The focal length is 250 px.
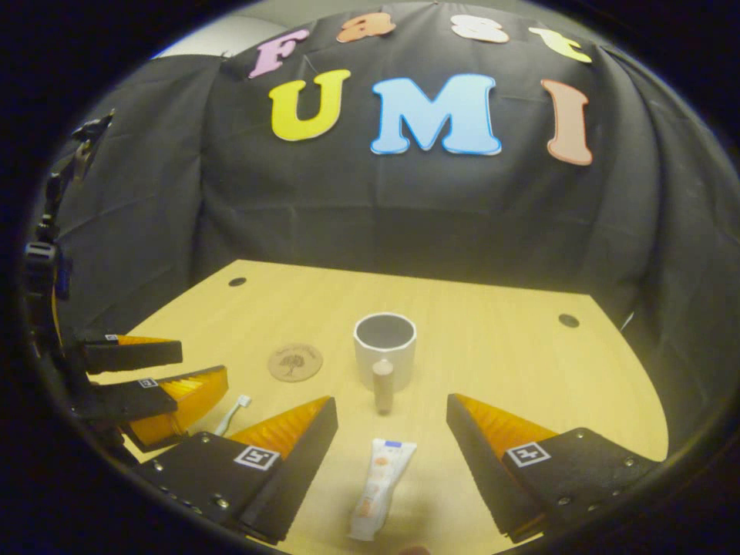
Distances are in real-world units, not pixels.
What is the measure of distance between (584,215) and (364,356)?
0.693 meters

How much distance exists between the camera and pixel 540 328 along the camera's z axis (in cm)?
37.9

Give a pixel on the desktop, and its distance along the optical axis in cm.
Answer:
(499, 347), 35.4 cm

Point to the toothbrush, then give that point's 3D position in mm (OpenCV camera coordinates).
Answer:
(231,412), at (-197, 205, 250)

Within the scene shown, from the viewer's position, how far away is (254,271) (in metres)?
0.686

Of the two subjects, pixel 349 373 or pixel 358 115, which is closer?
pixel 349 373

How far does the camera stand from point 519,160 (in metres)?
0.479

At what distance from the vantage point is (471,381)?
29.8 cm

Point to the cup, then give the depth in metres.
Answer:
(385,351), 0.258 metres

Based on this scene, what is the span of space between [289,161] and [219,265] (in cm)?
62.8

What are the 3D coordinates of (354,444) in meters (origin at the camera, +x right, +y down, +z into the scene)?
(-0.024, 0.216, 0.222)

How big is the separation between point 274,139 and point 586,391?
1.117 meters

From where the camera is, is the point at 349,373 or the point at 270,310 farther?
the point at 270,310

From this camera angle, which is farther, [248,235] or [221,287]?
[248,235]

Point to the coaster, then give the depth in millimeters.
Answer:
(294, 362), 352 millimeters

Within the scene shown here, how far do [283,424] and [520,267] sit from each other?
0.682 meters

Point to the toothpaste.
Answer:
[377,497]

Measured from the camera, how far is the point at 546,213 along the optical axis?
1.676ft

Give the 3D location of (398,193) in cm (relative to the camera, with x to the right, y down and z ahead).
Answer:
(7.6, -26.2, 64.3)

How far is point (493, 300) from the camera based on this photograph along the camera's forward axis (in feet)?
1.622

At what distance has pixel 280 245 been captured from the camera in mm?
850

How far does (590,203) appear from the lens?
0.443 m
